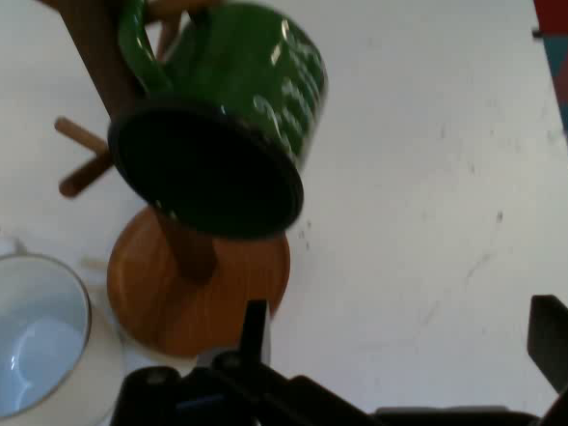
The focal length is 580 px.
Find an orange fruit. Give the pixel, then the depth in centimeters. This image doesn't seem to have an orange fruit in it.
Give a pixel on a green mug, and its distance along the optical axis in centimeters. x=236, y=118, 23.9 centimeters
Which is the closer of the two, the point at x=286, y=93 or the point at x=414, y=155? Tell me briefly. The closer one is the point at x=286, y=93.
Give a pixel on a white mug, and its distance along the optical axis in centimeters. x=39, y=347, 44.9 centimeters
